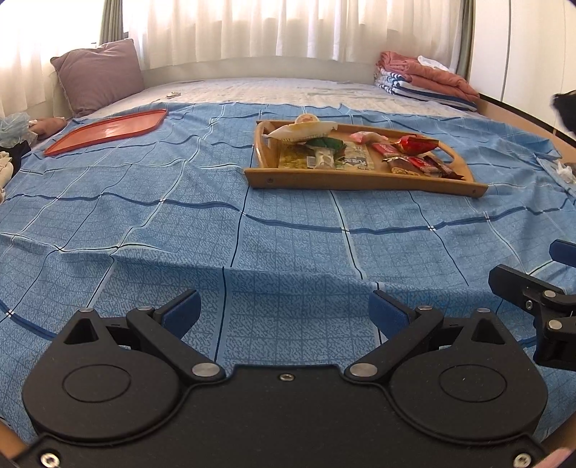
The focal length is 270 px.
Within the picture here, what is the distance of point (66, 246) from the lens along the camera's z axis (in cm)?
22.7

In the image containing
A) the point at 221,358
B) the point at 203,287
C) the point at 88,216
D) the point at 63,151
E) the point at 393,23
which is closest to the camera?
the point at 221,358

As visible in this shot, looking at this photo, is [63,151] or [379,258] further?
[63,151]

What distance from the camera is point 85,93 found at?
925 mm

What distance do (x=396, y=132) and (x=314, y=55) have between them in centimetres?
119.2

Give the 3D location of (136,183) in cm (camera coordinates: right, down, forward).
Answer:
(-21.4, -6.2, 33.6)

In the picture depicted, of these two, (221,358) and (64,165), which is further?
(64,165)

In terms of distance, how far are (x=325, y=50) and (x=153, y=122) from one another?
124.5 cm

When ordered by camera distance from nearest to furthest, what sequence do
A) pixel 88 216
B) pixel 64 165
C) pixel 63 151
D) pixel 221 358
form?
pixel 221 358, pixel 88 216, pixel 64 165, pixel 63 151

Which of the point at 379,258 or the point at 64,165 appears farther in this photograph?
the point at 64,165

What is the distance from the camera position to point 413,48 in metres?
1.365

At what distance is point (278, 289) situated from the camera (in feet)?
0.611

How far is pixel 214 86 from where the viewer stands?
3.889ft

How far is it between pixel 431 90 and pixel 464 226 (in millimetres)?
1265

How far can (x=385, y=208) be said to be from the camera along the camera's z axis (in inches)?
12.14

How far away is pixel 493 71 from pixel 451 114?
0.562 meters

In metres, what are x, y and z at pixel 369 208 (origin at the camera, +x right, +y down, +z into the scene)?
(0.098, -0.023, 0.311)

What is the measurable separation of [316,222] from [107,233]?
0.742 ft

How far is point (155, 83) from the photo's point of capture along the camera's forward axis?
1442 millimetres

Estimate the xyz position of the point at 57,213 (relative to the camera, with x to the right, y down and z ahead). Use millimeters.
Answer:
(-324, -19, 277)

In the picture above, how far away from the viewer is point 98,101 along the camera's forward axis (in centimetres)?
101.4

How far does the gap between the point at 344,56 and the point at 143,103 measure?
3.873 ft

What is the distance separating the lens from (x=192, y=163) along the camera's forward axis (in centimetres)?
37.5
